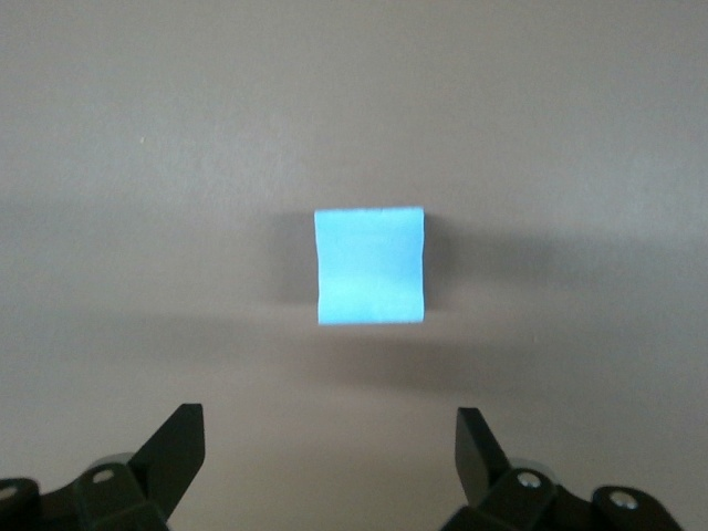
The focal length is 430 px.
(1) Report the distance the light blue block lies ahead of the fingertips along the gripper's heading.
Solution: approx. 68 mm
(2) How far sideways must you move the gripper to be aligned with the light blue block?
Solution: 17 mm right
